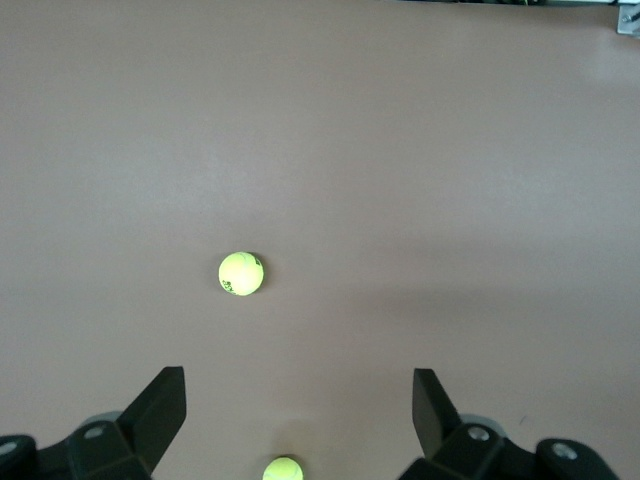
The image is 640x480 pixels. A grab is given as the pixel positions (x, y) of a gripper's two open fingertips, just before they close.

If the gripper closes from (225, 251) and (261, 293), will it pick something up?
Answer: Yes

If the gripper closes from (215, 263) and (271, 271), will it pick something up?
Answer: Yes

